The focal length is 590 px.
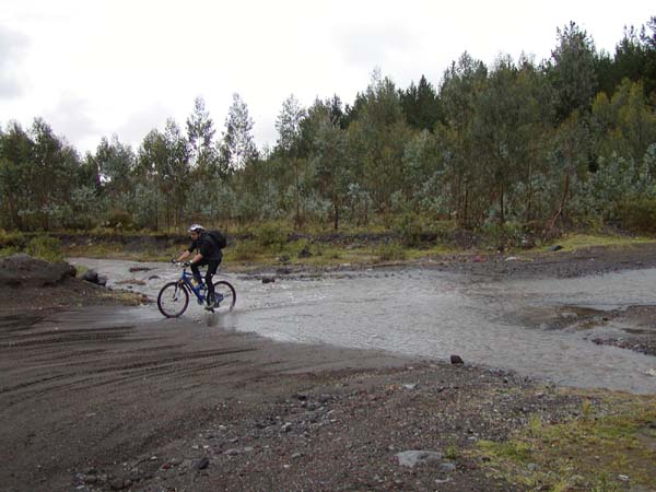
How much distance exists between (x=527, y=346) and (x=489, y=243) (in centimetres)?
1874

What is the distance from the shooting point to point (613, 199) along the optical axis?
107 ft

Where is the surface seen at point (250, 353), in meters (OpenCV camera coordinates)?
(-1.36, 1.91, 10.48)

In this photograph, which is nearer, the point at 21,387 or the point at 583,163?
the point at 21,387

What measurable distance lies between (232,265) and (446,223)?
12563mm

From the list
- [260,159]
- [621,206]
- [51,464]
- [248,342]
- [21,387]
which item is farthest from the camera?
[260,159]

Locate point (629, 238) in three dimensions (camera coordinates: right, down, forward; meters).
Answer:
(14.86, -0.35, 29.20)

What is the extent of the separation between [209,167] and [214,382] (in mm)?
41338

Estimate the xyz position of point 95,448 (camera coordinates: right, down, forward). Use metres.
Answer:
(-2.34, 2.04, 5.96)

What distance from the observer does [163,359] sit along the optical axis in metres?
9.91

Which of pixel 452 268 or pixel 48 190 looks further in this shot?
pixel 48 190

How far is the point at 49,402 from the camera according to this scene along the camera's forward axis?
292 inches

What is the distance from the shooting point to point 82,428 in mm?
6516

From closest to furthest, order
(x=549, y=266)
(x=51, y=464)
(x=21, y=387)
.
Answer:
(x=51, y=464) → (x=21, y=387) → (x=549, y=266)

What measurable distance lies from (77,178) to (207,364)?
5293 centimetres

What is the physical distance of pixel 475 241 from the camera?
101 feet

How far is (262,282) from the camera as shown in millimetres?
22609

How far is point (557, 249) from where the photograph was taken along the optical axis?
26859 millimetres

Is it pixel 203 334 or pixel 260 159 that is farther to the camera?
pixel 260 159

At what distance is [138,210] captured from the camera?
1854 inches

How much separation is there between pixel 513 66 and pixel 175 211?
26.9 m

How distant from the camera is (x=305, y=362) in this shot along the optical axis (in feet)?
32.4

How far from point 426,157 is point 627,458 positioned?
122 feet
